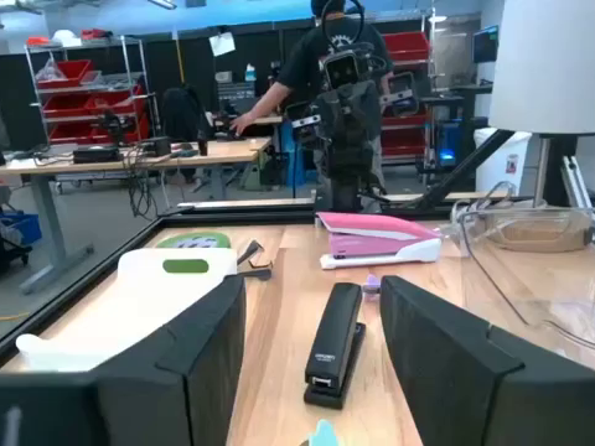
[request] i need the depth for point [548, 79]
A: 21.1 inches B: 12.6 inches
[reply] A
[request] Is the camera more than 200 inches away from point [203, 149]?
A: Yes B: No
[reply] B
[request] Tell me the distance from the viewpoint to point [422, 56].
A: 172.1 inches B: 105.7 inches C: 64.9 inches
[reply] A
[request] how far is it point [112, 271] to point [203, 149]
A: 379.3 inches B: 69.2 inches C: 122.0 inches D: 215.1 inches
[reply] B
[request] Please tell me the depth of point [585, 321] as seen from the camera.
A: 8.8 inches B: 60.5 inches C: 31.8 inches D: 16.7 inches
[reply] D
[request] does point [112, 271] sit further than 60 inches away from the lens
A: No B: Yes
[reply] A
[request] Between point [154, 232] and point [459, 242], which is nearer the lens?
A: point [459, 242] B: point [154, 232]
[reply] A
